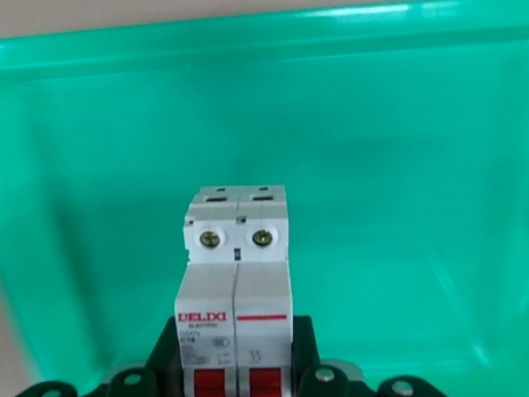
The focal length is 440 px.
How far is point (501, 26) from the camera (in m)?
0.189
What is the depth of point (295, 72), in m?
0.227
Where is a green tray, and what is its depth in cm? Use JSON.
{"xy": [439, 136], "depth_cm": 23.7}
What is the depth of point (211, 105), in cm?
23.6
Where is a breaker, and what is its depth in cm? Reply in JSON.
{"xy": [234, 307], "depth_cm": 13.3}
